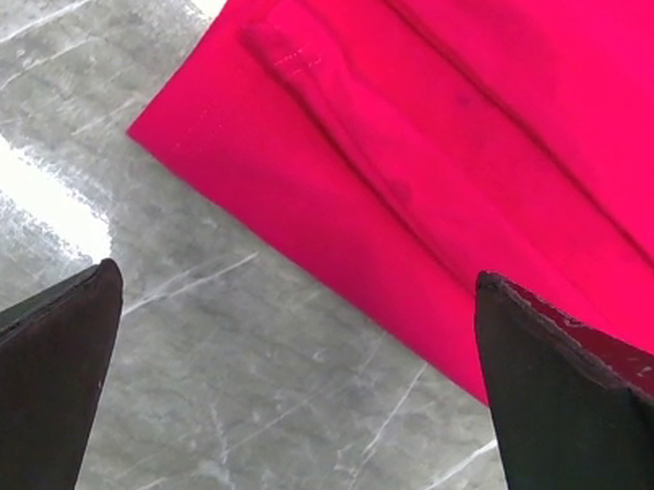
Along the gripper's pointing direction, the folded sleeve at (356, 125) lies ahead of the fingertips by 0.093 m.
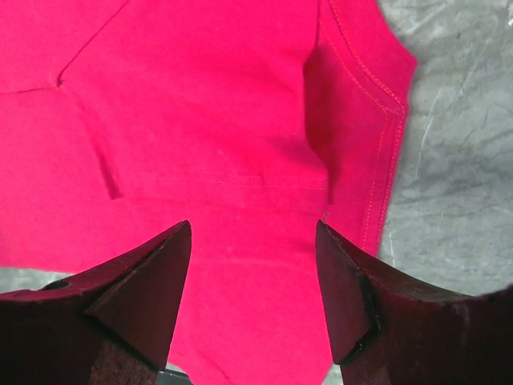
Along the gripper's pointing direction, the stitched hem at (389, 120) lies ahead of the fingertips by 0.059 m.
